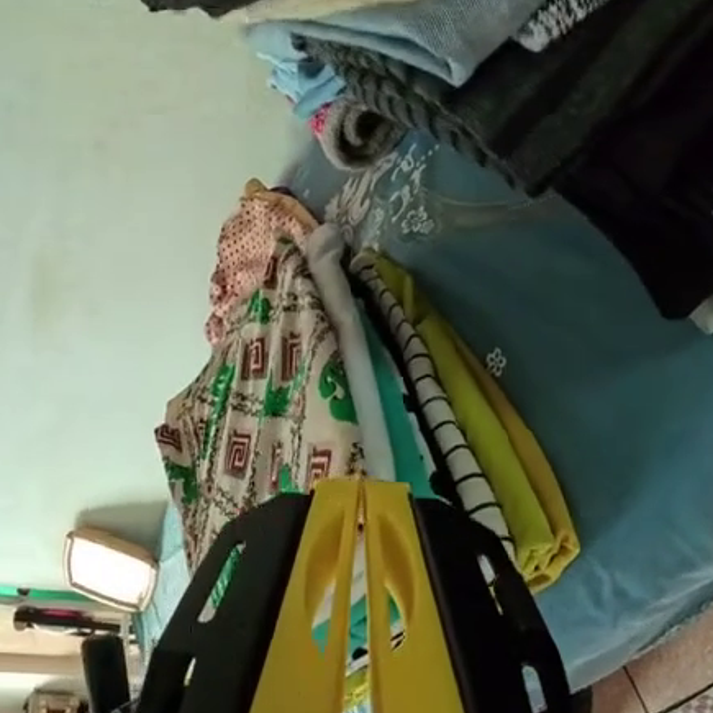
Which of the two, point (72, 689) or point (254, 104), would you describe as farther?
point (72, 689)

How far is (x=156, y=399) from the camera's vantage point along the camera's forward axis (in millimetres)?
1371

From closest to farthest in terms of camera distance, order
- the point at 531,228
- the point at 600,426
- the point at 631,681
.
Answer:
1. the point at 600,426
2. the point at 531,228
3. the point at 631,681

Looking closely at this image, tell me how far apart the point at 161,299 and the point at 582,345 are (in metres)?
1.166

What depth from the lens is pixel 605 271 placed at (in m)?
0.283

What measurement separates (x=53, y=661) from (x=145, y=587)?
154.2 cm

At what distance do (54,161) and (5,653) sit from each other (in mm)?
2954

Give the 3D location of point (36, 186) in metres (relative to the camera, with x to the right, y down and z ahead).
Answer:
(-0.742, -0.460, 0.952)

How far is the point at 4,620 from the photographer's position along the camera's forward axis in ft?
5.502

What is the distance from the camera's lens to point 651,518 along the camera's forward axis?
0.739 ft

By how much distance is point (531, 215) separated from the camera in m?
0.344

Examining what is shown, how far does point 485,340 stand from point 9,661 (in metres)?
3.404

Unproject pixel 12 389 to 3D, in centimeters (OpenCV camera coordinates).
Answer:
(-102.8, 3.1, 117.7)

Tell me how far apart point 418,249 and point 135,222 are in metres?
0.918

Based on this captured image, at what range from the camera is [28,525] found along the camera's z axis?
1442 mm

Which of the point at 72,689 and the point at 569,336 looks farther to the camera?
the point at 72,689

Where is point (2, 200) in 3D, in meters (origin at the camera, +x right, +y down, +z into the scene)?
(-0.831, -0.439, 0.928)

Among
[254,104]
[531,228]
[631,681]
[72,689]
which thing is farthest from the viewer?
[72,689]

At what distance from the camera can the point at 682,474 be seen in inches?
8.50

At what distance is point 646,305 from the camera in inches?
9.95

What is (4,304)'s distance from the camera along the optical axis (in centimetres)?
105.3

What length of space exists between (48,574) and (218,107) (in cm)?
191.4
